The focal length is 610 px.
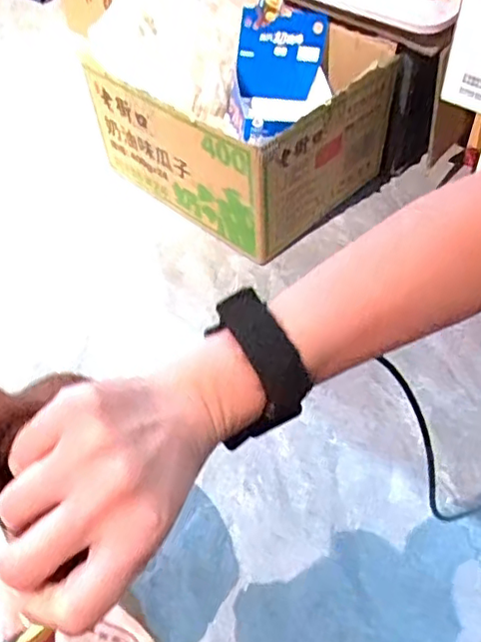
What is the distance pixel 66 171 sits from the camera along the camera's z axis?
50.32 inches

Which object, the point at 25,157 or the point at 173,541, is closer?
the point at 173,541

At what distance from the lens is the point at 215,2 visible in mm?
1085

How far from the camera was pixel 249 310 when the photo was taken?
30.2cm

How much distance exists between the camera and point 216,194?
1.06 metres

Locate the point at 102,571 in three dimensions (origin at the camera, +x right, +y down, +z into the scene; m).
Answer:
(-0.051, 0.093, 0.227)

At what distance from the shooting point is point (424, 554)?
77.8 cm

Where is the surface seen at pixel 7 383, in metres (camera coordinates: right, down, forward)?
(-0.370, 0.100, 0.972)

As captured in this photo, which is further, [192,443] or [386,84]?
[386,84]

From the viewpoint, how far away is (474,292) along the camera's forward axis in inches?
12.51

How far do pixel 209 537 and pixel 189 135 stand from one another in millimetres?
623

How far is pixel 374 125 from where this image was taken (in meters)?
1.07

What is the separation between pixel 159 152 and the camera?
1.11 metres

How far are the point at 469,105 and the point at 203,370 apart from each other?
856 mm

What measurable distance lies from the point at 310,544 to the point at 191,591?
163mm

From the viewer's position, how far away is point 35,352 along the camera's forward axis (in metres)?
1.01

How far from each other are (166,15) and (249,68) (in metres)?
0.18

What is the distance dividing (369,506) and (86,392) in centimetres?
65.7

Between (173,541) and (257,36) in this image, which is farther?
(257,36)

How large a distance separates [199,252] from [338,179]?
0.28 meters

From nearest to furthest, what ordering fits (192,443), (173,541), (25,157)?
(192,443) → (173,541) → (25,157)

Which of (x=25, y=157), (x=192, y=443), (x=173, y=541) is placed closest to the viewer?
(x=192, y=443)

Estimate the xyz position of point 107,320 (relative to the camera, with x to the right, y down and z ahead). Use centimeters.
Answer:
(-22.6, -0.2, 103.8)
